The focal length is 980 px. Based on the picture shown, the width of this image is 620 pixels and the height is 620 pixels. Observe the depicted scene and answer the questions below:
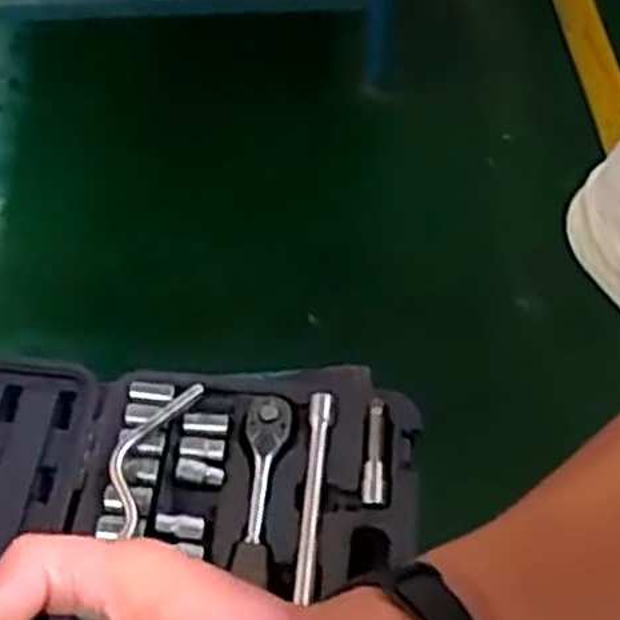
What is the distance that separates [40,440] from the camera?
846mm

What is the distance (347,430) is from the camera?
82.3 cm

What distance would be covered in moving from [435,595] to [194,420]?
1.816 feet

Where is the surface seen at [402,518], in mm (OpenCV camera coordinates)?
(71, 166, 778)

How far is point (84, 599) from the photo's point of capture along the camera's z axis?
25.4cm

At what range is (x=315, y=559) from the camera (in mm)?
757

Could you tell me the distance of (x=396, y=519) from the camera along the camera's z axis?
30.63 inches

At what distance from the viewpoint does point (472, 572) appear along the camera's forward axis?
339 mm

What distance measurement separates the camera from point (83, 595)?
0.832 feet

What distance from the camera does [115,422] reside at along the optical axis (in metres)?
0.827

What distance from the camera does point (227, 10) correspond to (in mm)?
2043

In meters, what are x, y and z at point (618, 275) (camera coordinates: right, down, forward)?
(0.111, -0.011, 0.374)

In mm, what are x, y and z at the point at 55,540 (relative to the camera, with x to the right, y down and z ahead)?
(-69, 63, 258)
